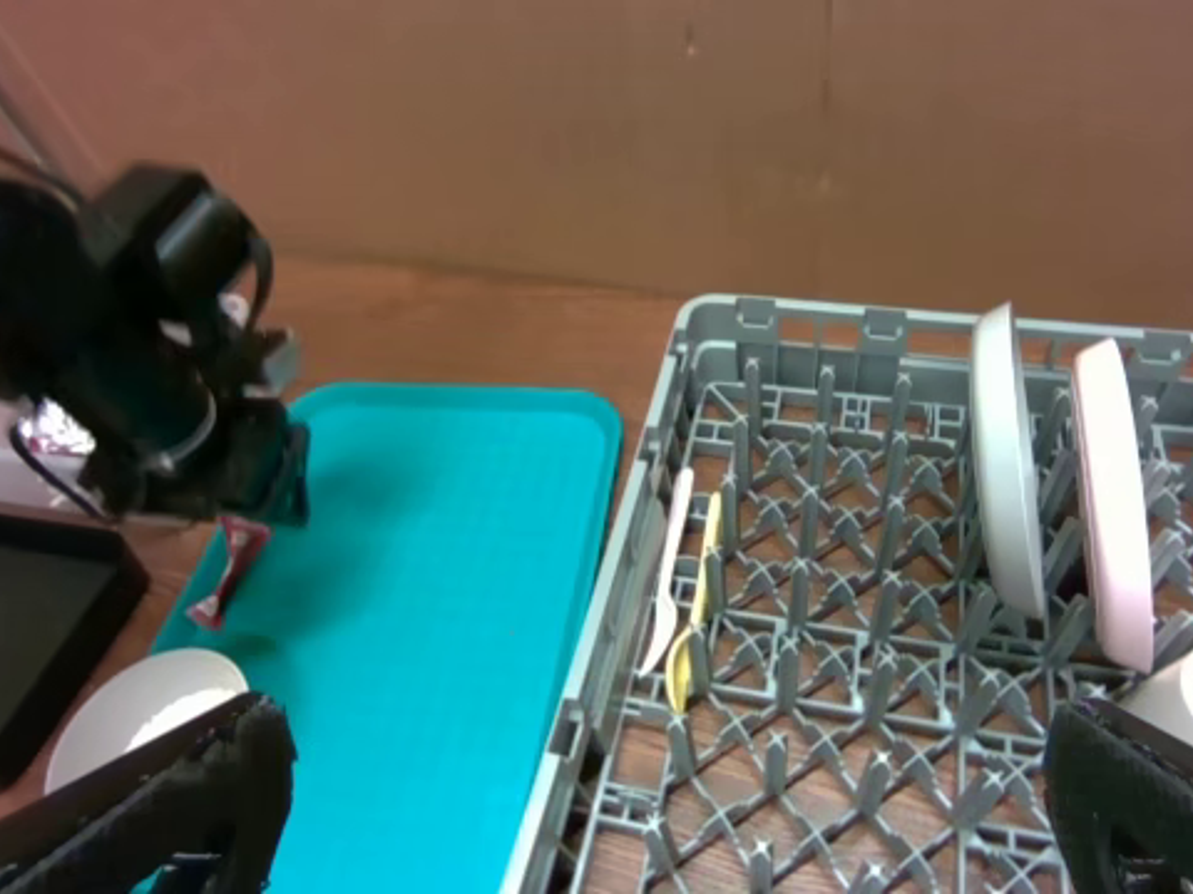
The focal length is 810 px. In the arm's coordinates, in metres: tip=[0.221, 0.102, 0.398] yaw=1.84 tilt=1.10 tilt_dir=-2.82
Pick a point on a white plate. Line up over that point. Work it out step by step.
White plate: at (1002, 423)
Where the gripper would land: below the picture
Offset right in the picture ≈ 0.143 m
Offset up in the picture ≈ 0.222 m
Picture right, in the arm's axes = (cos(yaw), sin(yaw)) = (cos(1.84), sin(1.84)) = (-0.266, 0.964)
Picture up, in the arm's axes = (-sin(yaw), cos(yaw)) = (-0.964, -0.266)
Move = offset right * picture right + offset up * picture up = 0.143 * (-0.266, 0.964) + 0.222 * (-0.964, -0.266) = (-0.252, 0.079) m
Goal = tip + move = (0.221, 0.102) + (-0.252, 0.079) = (-0.031, 0.181) m
Distance to move = sqrt((-0.252)^2 + 0.079^2) = 0.264 m
Lined up to begin with (within 0.02 m)? 0.264 >= 0.02, so no
